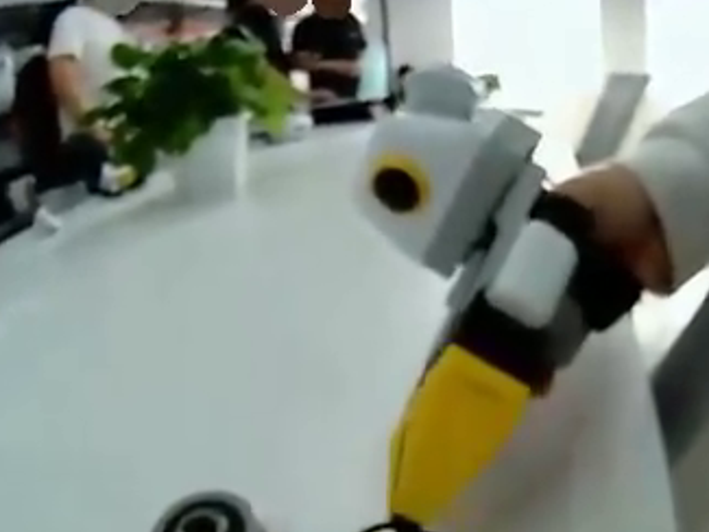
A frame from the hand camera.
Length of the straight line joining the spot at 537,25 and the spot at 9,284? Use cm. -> The vector from the spot at 537,25 to the spot at 9,284 has a length of 534.6 centimeters.
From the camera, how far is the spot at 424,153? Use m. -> Along the camera's viewing axis, the spot at 424,153 is 0.187 meters out.
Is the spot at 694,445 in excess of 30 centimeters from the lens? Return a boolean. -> false
